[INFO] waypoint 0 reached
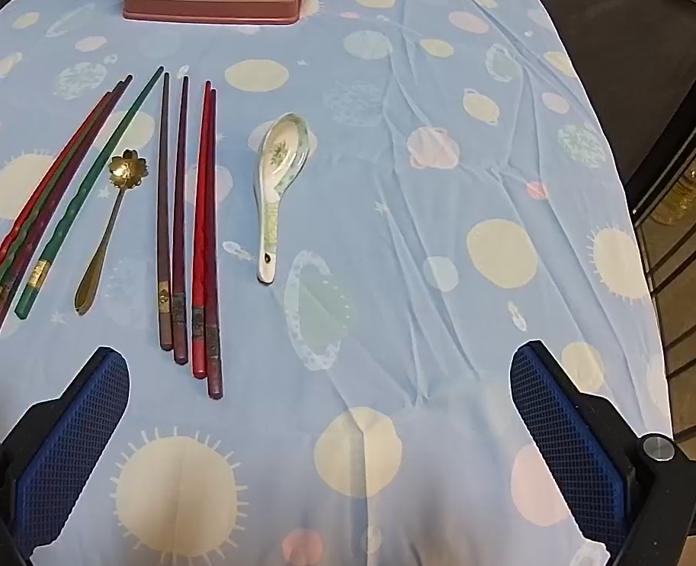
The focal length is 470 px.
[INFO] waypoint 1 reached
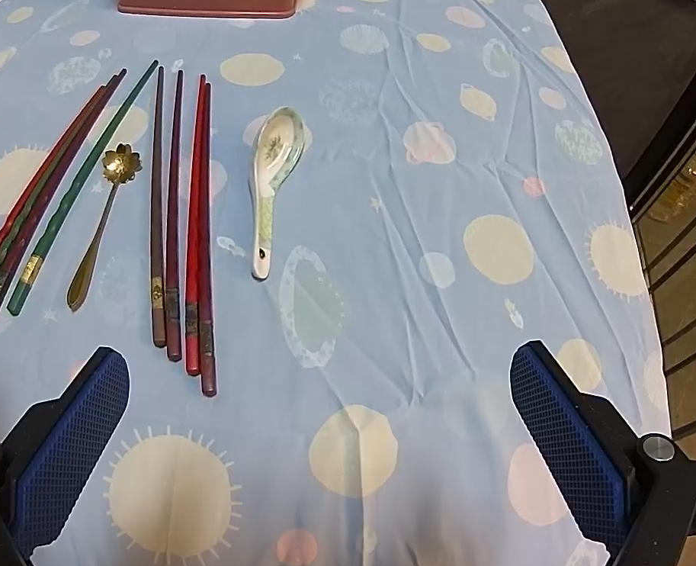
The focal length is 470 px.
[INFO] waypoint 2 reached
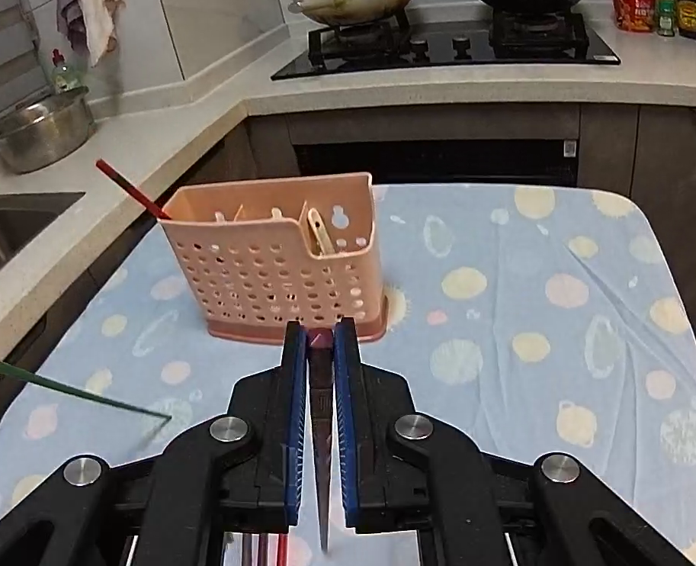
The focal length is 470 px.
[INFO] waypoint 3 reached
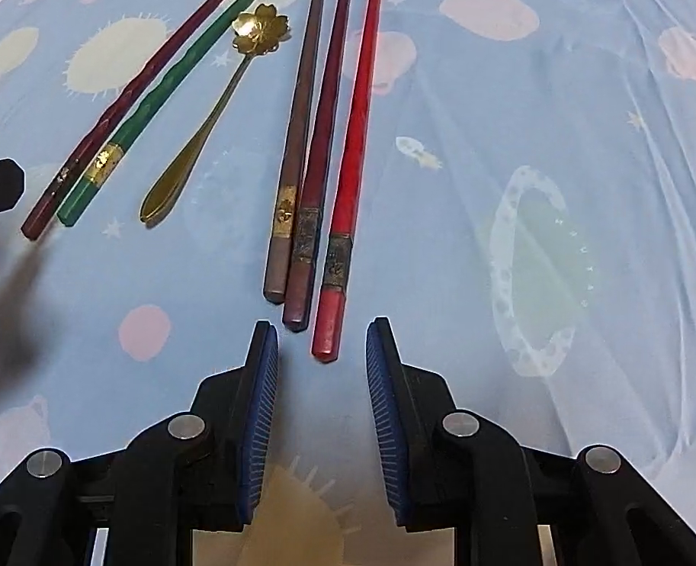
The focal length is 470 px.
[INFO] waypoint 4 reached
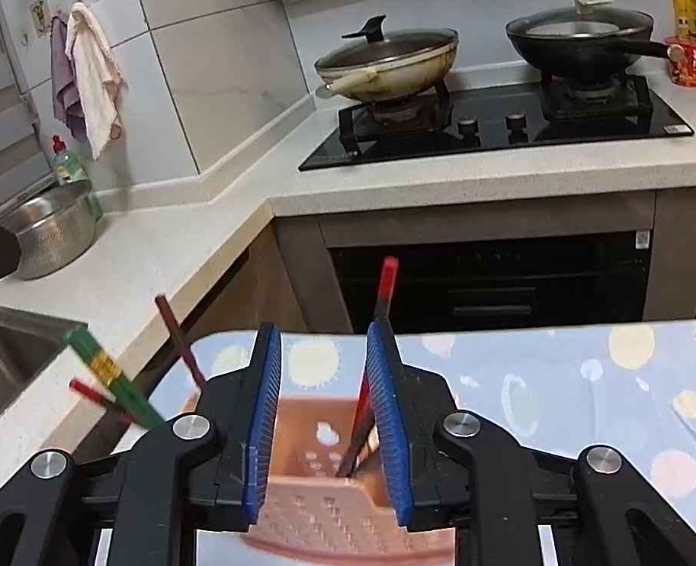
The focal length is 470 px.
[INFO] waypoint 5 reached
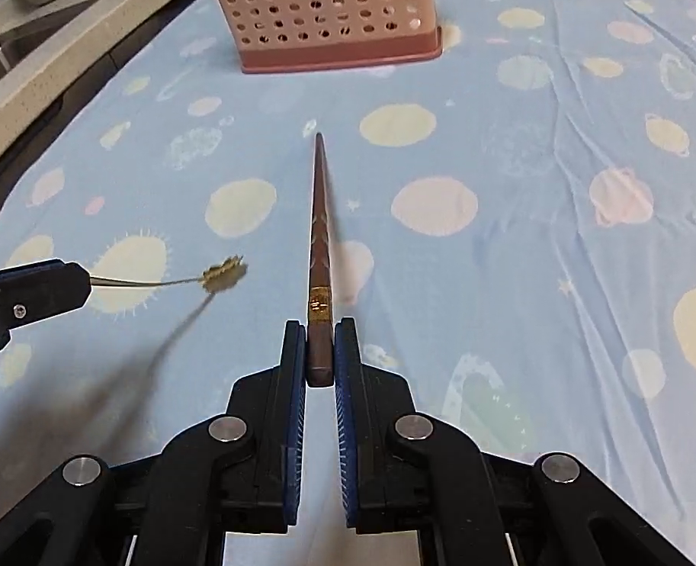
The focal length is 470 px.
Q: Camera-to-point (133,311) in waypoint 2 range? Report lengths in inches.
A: About 20.6 in.
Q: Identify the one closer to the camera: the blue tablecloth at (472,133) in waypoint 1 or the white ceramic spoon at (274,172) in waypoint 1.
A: Closer: the white ceramic spoon
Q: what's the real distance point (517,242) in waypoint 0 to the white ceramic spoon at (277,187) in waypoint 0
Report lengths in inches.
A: About 6.5 in, straight-line.
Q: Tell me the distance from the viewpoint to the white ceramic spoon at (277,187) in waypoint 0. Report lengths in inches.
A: 11.8 in from the camera.
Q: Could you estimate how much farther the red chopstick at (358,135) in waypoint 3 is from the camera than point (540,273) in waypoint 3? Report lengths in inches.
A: Looks like 1.0 in.
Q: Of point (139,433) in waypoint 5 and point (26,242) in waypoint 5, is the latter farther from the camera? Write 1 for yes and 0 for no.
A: 1
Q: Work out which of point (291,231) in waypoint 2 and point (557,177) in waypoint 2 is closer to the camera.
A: Point (291,231) in waypoint 2 is closer.
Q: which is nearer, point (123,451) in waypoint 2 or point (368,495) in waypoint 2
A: Point (368,495) in waypoint 2 is nearer.
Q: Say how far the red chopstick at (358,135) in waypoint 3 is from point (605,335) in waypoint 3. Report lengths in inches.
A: Estimated: 4.3 in.
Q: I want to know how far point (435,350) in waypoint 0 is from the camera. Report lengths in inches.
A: Depth: 10.3 in.
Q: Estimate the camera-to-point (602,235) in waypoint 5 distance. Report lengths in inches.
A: Approximately 8.9 in.
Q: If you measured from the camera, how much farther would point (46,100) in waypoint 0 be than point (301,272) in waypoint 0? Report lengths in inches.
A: Around 1.6 in deeper.
